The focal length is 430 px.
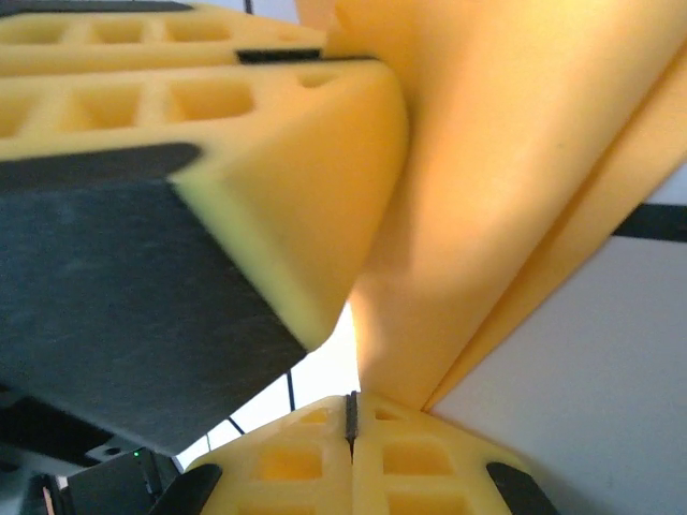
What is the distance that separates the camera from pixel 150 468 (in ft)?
1.11

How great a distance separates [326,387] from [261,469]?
0.05 m

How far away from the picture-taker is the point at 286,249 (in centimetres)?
4.7

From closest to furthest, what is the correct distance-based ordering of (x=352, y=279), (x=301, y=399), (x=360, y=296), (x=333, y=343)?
(x=352, y=279) → (x=360, y=296) → (x=333, y=343) → (x=301, y=399)

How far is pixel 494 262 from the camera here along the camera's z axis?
6.1 centimetres

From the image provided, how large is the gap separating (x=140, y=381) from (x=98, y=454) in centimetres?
3.6

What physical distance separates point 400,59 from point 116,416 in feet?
0.21

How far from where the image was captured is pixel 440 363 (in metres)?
0.07

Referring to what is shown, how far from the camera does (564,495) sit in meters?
0.06

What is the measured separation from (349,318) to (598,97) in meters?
0.07

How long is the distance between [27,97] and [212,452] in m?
0.05

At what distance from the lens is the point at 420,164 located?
64mm

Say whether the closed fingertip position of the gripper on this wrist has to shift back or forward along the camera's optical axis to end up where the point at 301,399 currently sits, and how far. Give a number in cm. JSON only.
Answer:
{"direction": "forward", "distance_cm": 3.4}

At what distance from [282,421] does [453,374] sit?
0.03 meters

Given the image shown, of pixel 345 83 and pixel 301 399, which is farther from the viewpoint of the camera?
pixel 301 399

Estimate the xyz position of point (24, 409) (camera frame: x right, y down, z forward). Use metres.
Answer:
(-0.052, 0.024, 0.068)

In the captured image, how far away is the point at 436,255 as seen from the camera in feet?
0.22

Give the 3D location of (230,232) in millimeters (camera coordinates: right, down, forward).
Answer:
(-11, -3, 42)

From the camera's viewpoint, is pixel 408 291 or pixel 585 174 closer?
pixel 585 174

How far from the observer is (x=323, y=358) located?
0.366 ft

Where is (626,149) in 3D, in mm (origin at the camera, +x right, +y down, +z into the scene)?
(32, -13, 47)

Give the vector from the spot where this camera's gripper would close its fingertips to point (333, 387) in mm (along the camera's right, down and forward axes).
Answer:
(-5, -2, 17)

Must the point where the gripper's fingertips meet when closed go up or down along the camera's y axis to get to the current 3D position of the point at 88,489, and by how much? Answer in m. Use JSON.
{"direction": "down", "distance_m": 0.140}

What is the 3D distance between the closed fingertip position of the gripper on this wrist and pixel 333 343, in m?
0.02

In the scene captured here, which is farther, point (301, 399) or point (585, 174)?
point (301, 399)

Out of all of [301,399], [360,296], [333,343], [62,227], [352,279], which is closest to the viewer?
[62,227]

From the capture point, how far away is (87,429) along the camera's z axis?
0.254 ft
